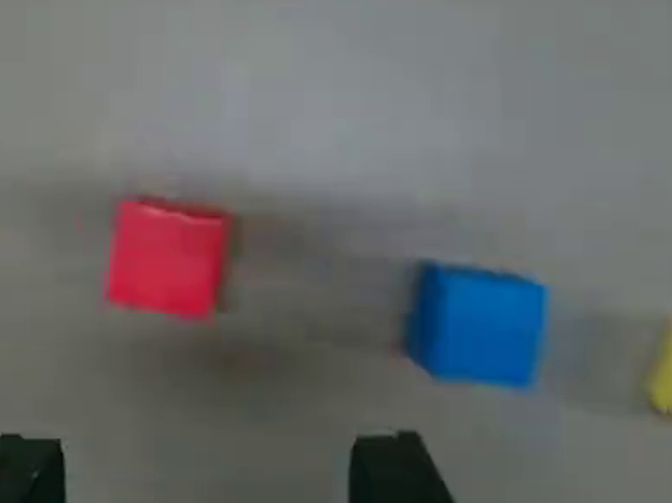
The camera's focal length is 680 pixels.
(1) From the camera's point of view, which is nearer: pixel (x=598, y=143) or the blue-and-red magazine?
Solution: I don't see any blue-and-red magazine in this image.
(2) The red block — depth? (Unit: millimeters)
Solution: 312 mm
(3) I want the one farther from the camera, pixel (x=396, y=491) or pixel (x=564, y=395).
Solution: Pixel (x=564, y=395)
